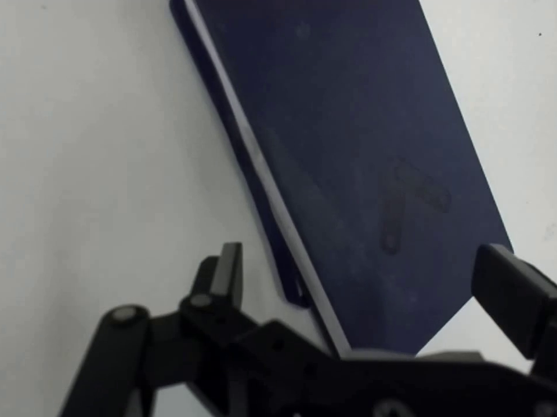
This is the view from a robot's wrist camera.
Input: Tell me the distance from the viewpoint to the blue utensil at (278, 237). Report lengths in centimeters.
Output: Not in this picture.
